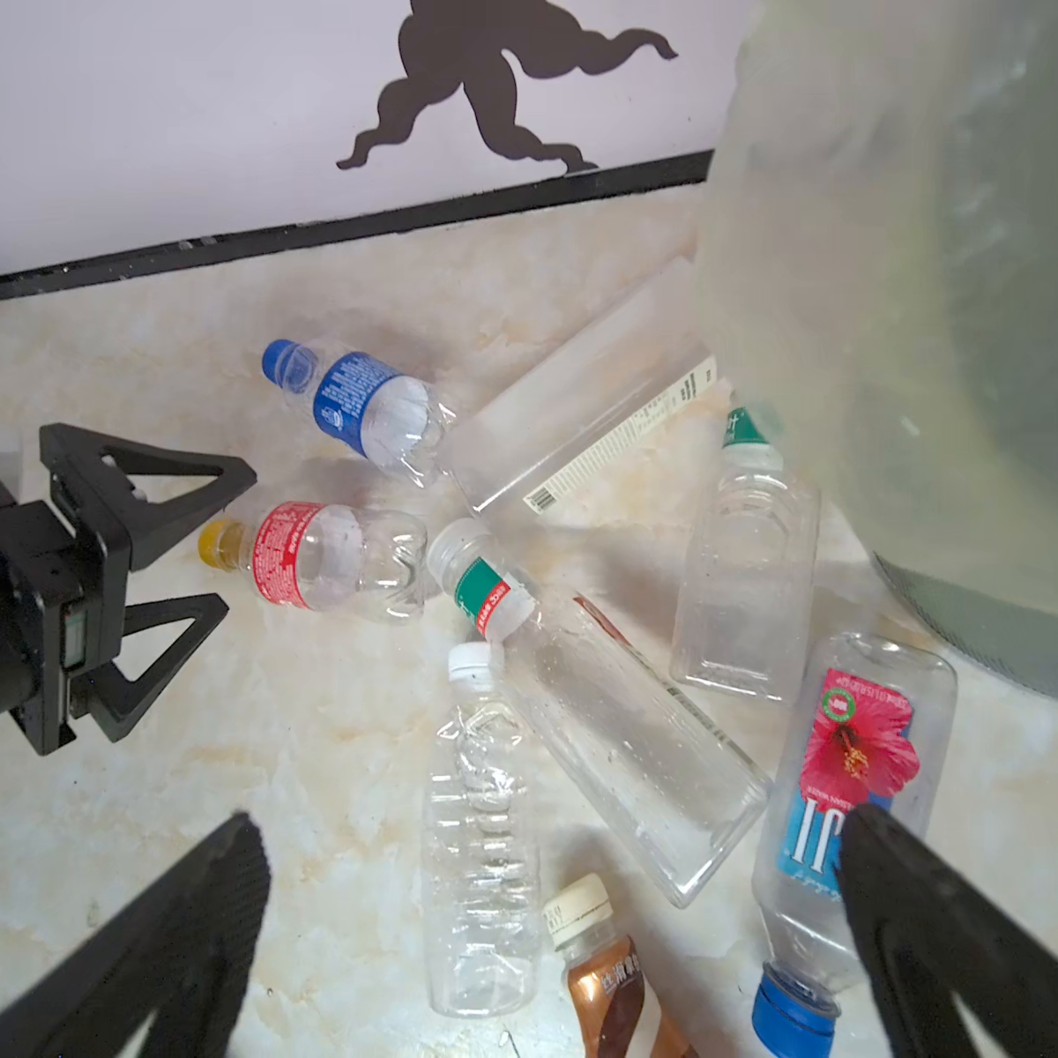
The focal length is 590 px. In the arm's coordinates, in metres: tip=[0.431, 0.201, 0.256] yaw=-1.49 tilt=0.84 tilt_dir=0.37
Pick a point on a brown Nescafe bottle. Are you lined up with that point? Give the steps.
Brown Nescafe bottle: pixel (630, 1026)
Spot straight below the gripper: (666, 761)
Error right in the image ~ -0.024 m
Error up in the image ~ -0.101 m
Image right, in the arm's axes = (cos(yaw), sin(yaw)) = (cos(-1.49), sin(-1.49)) = (0.081, -0.997)
Image up, in the arm's axes = (-sin(yaw), cos(yaw)) = (0.997, 0.081)
Move = error right * image right + error up * image up = -0.024 * (0.081, -0.997) + (-0.101) * (0.997, 0.081) = (-0.103, 0.016) m
Goal = tip + move = (0.431, 0.201) + (-0.103, 0.016) = (0.328, 0.217) m
Distance to move = sqrt((-0.103)**2 + 0.016**2) = 0.104 m
Lined up (within 0.02 m)? 0.104 >= 0.02, so no
